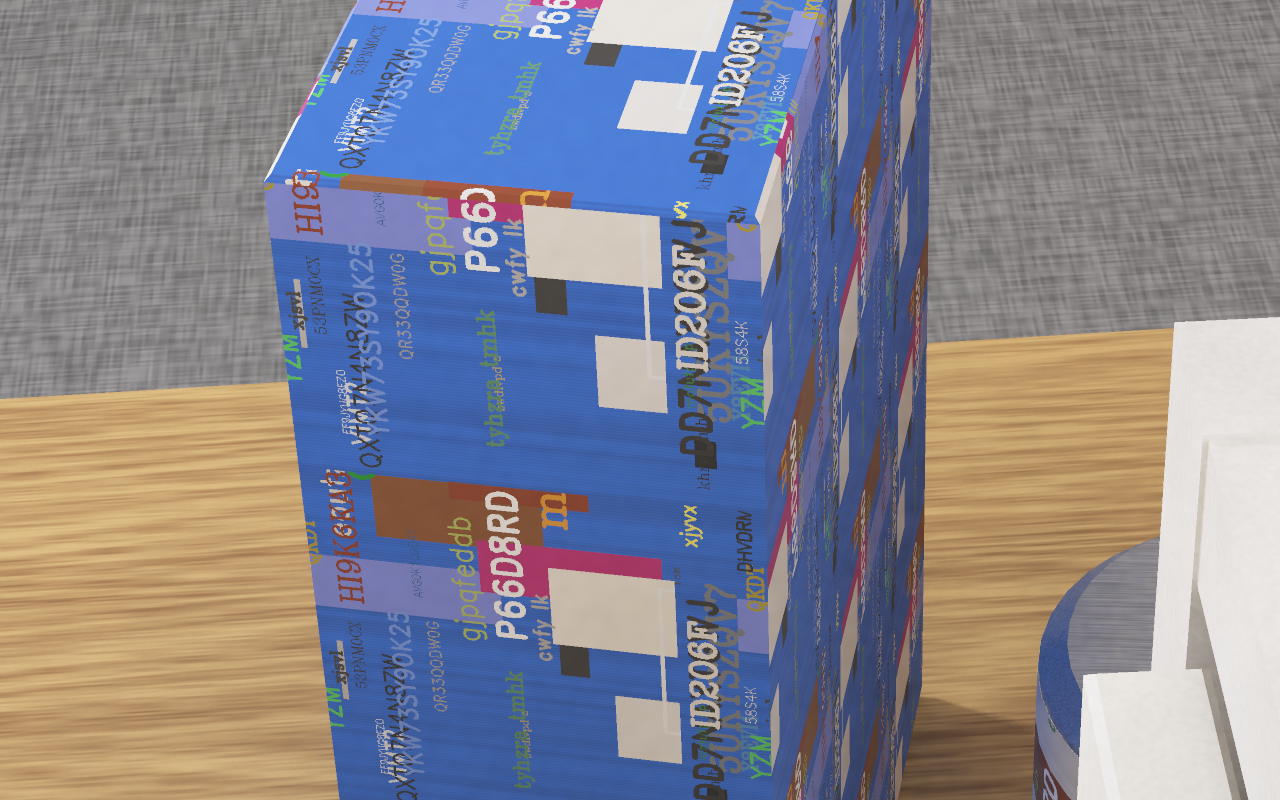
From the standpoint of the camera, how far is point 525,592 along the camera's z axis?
1.573 feet

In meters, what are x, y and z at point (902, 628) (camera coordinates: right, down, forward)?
(0.047, 0.041, 0.641)

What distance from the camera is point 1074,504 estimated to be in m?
0.731

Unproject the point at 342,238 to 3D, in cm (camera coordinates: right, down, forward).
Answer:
(-3.8, -2.0, 44.9)

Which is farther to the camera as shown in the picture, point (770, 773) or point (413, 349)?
point (770, 773)

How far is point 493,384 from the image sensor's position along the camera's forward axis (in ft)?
1.505

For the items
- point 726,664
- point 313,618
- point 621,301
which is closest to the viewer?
point 621,301

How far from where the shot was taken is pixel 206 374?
2016 millimetres

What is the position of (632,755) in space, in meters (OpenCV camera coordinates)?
(-0.001, 0.049, 0.494)

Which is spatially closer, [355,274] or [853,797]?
[355,274]

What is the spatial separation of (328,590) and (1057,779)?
109 millimetres

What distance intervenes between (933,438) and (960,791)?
0.107 metres

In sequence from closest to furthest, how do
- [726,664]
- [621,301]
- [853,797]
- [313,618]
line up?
[621,301]
[726,664]
[853,797]
[313,618]

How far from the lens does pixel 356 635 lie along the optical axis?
1.610 ft

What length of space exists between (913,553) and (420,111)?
217 mm

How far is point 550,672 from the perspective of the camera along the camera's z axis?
488 millimetres

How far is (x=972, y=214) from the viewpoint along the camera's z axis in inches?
83.20

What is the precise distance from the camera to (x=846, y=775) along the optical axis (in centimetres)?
57.8

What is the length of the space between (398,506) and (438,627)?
0.021 metres

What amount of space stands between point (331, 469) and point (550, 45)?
0.063 m

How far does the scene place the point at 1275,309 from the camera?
79.78 inches

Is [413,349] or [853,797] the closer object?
[413,349]

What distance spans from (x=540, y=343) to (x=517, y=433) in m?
0.016
